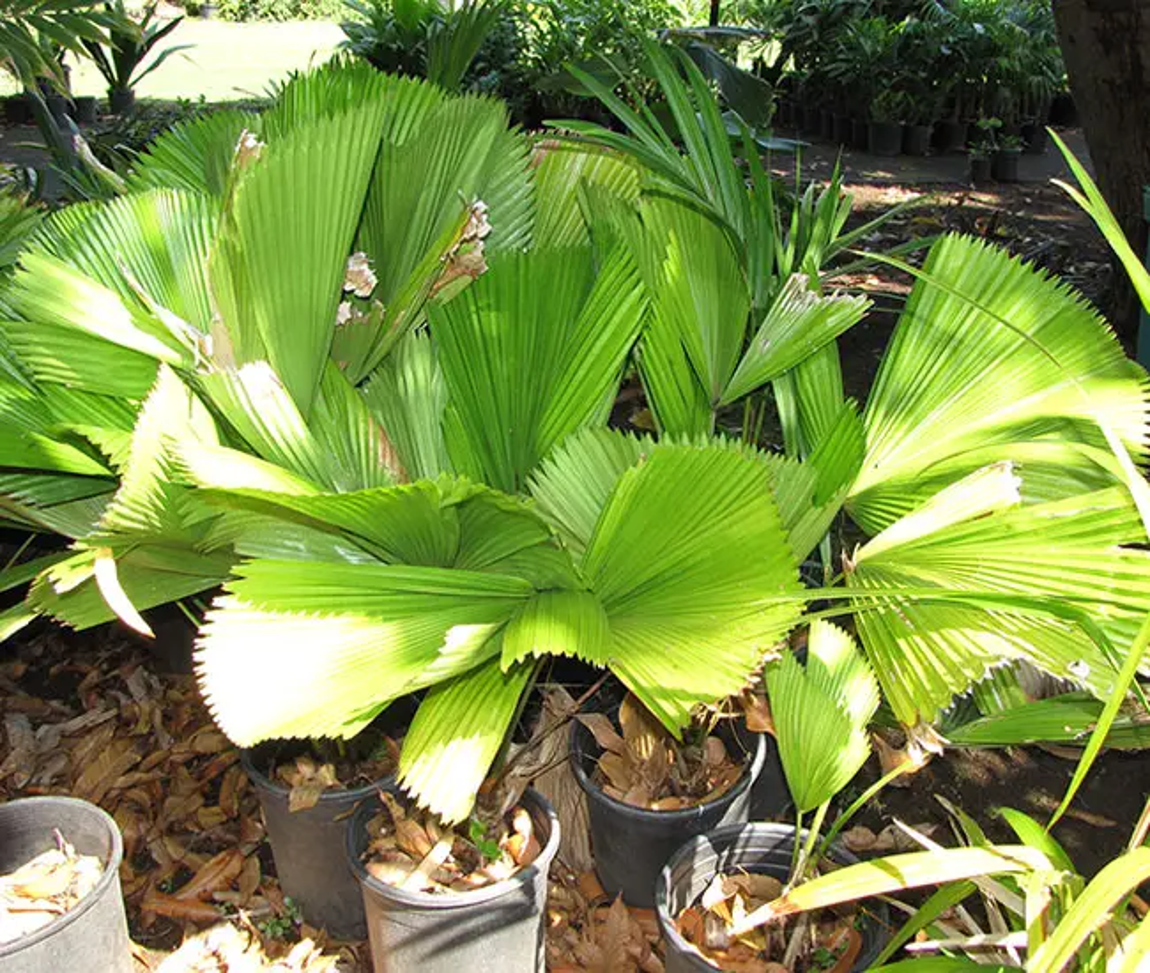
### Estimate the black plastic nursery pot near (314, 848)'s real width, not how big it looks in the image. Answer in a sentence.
It measures about 0.21 m.

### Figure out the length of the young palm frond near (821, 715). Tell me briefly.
Maybe 0.24 m.

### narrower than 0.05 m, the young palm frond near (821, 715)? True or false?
false

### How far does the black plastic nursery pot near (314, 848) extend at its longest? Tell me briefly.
Approximately 0.32 m.

